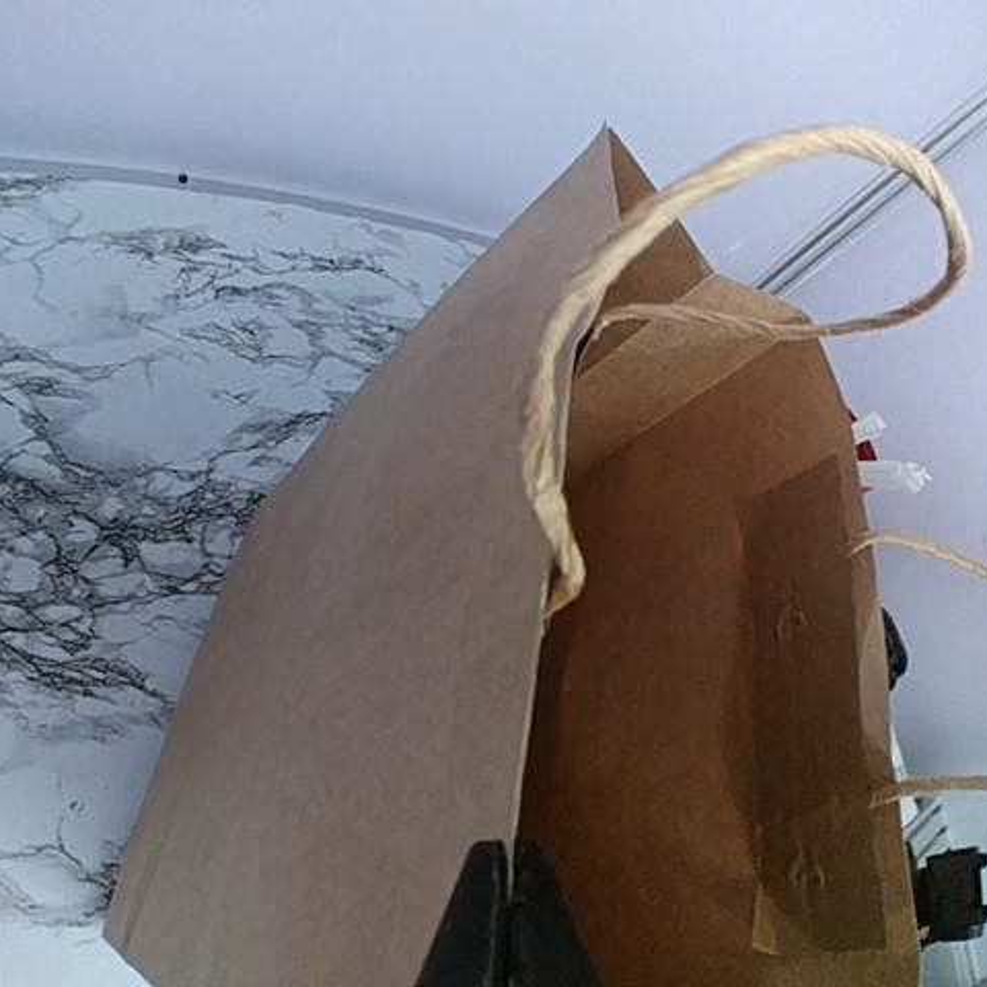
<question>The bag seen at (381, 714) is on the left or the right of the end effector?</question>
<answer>Relative to the gripper, the bag seen at (381, 714) is on the left.</answer>
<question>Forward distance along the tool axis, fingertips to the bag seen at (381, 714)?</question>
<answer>In the gripper's forward direction, the gap from the tips to the bag seen at (381, 714) measures 4.5 centimeters.</answer>
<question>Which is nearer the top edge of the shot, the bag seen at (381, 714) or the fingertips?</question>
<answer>The bag seen at (381, 714) is closer to the top edge than the fingertips.</answer>
